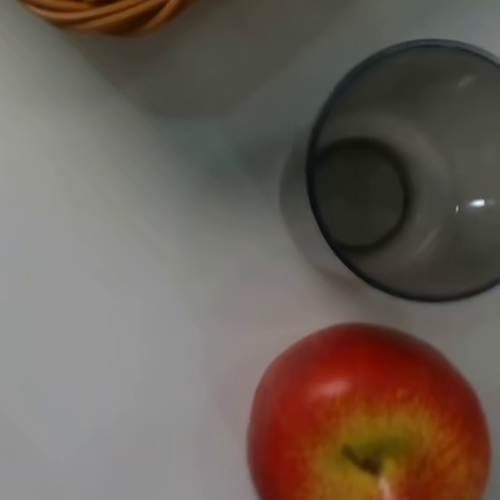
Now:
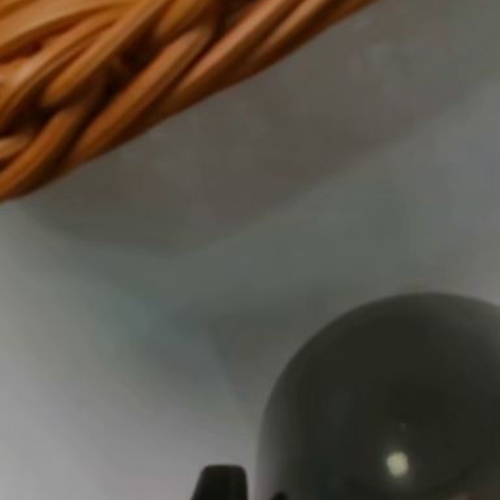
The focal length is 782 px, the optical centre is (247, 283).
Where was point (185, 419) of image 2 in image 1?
[235, 208]
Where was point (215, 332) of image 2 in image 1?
[243, 155]
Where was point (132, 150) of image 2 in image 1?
[183, 63]
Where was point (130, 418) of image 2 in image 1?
[205, 213]
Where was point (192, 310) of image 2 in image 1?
[228, 145]
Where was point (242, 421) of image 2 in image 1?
[266, 204]
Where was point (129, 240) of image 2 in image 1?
[189, 111]
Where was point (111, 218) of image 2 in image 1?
[178, 101]
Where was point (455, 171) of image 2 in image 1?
[349, 46]
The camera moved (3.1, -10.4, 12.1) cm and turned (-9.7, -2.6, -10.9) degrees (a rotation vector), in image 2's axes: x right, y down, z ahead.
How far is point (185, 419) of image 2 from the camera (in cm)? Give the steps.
Same point in image 1: (235, 208)
Lens distortion: small
With the camera's turn undone = (235, 208) rotated by (9.7, 2.6, 10.9) degrees = (298, 74)
Parallax in y = 74 − 419 = -345 px
Pixels from centre = 74 − 283 = -209 px
Depth = (focal length × move down − pixels from centre × move ahead) / parallax = (782 × (-10.4) − (-209) × 12.1) / (-345) = (-8132.8 − (-2528.9)) / (-345) = -5603.9 / (-345) = 16.2 cm
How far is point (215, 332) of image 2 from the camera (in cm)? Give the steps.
Same point in image 1: (243, 155)
Lens distortion: small
With the camera's turn undone = (243, 155) rotated by (9.7, 2.6, 10.9) degrees = (317, 19)
Parallax in y = 19 − 332 = -313 px
Pixels from centre = 19 − 283 = -264 px
Depth = (focal length × move down − pixels from centre × move ahead) / parallax = (782 × (-10.4) − (-264) × 12.1) / (-313) = (-8132.8 − (-3194.4)) / (-313) = -4938.4 / (-313) = 15.8 cm
